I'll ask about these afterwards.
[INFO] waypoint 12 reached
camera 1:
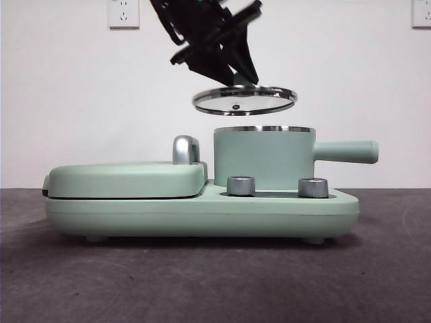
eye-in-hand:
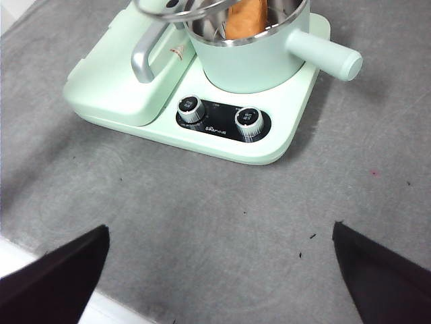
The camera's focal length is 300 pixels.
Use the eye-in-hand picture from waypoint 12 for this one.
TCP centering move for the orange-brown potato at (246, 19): 30 millimetres to the right and 98 millimetres up
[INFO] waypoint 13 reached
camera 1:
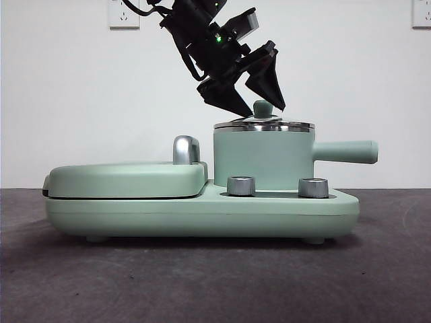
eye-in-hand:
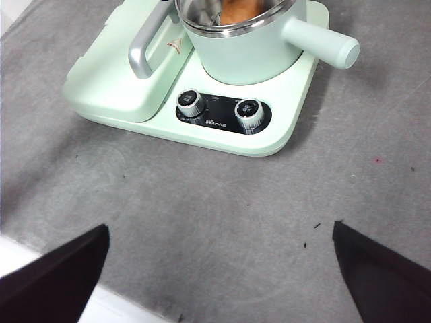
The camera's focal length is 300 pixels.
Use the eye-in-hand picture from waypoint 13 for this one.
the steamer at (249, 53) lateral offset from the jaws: 33 millimetres to the right
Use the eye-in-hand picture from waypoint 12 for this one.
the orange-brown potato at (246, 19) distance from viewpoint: 364 millimetres
